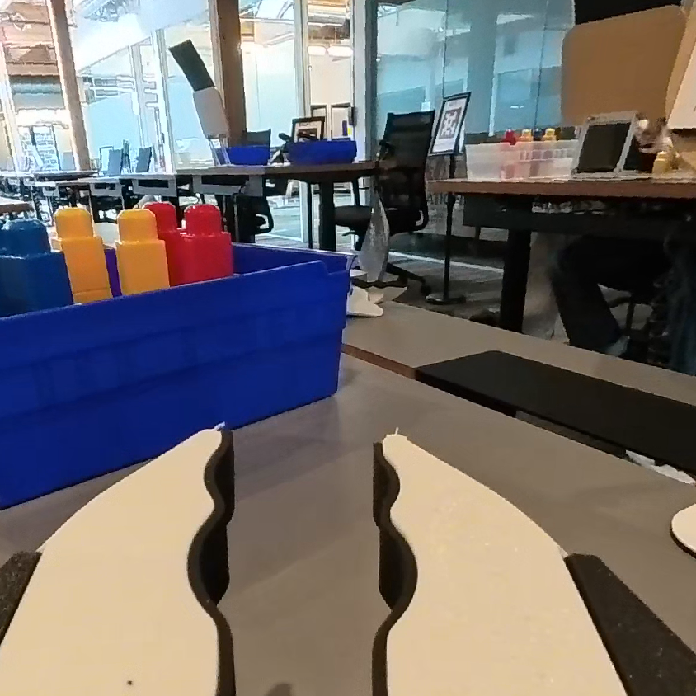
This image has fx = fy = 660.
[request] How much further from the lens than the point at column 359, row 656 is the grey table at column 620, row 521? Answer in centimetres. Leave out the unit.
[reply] 9.8
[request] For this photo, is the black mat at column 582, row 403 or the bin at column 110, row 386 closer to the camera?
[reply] bin
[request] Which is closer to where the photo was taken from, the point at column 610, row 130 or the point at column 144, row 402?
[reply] point at column 144, row 402
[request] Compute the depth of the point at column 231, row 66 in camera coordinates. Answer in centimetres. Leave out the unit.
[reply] 552.2
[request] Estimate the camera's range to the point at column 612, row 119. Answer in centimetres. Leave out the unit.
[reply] 200.3
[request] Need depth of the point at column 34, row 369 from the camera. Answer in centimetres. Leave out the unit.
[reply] 33.7
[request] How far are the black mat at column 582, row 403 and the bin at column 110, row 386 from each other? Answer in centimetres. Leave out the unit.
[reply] 32.4
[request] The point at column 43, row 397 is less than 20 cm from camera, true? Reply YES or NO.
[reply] NO
